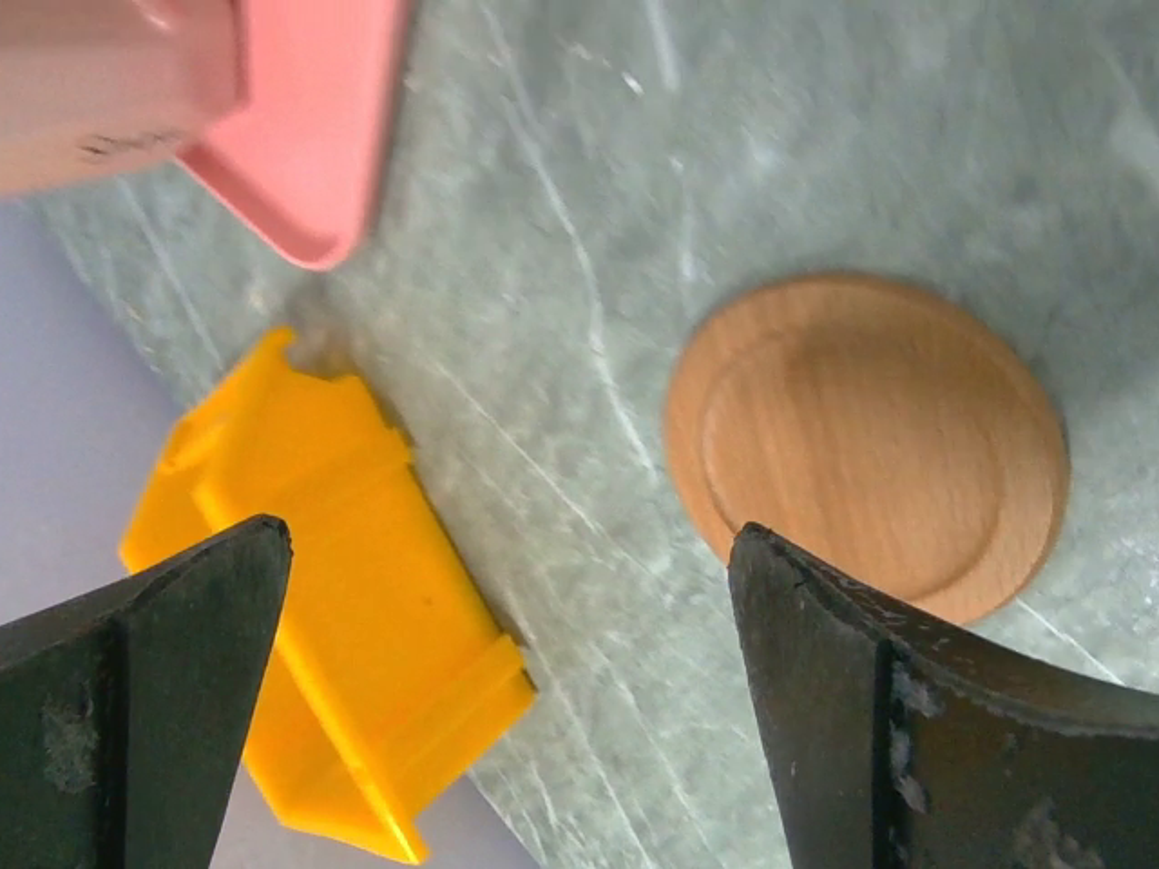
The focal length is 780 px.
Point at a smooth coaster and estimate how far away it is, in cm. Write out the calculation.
Pixel: (866, 444)
Edges: (671, 383), (1068, 490)
Size in pixels = √((1068 − 671)² + (490 − 383)²) = 411 px
Real size ≈ 8.6 cm
Depth = focal length × real size / size in pixels = 780 × 8.6 / 411 = 16.3 cm
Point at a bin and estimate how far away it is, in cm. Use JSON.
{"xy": [334, 618], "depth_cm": 25.9}
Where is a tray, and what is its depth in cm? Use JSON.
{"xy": [316, 147], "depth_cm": 25.9}
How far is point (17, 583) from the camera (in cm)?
36.5
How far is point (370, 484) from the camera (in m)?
0.282
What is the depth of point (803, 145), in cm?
16.1
